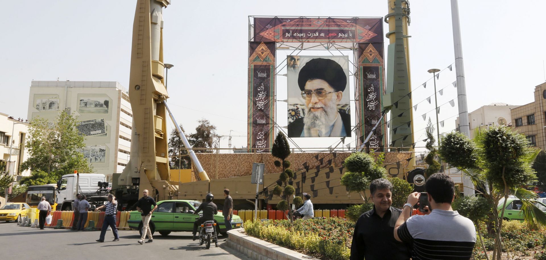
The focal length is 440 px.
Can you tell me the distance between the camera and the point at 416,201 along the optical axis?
3207 millimetres

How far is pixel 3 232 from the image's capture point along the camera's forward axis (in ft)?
53.7

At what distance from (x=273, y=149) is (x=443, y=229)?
16972 millimetres

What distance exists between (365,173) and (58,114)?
2725 inches

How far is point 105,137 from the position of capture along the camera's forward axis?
7238 cm

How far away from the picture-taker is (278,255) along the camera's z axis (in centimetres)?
773

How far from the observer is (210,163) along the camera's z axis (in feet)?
77.4

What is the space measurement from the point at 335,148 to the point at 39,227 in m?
14.2

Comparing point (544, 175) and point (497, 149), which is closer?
point (497, 149)

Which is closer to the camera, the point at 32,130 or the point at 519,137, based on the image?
the point at 519,137

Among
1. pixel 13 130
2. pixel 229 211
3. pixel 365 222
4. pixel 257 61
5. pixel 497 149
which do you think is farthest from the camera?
pixel 13 130

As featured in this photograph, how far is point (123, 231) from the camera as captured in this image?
17.1 m

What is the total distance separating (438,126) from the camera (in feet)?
86.6

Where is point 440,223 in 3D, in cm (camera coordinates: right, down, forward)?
(109, 61, 288)

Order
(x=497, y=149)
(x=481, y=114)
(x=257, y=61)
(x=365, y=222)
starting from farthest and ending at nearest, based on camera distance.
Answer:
(x=481, y=114) → (x=257, y=61) → (x=497, y=149) → (x=365, y=222)

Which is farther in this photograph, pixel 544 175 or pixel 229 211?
pixel 544 175

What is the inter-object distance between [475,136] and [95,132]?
72.3 m

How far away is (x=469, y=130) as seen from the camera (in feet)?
31.6

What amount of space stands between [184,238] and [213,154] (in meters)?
10.1

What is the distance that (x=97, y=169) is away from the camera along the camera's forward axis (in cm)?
7094

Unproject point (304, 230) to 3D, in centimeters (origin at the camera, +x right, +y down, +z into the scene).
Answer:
(80, 256, 1134)

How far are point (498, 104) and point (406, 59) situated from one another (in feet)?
158

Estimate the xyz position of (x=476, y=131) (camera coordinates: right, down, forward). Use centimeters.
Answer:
(342, 2, 745)
